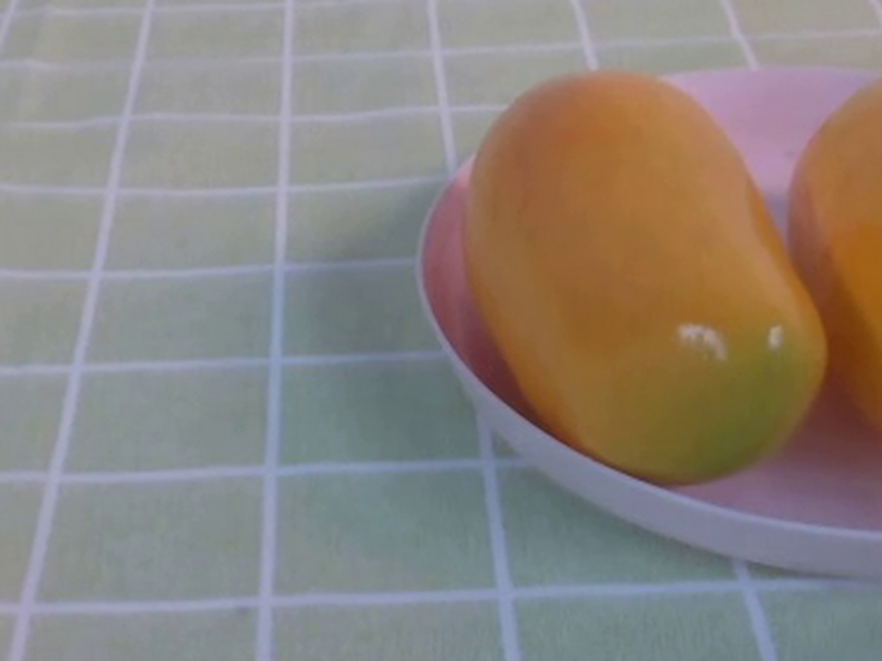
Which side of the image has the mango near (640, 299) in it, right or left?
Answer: right
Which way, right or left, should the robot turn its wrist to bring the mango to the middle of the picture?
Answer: right
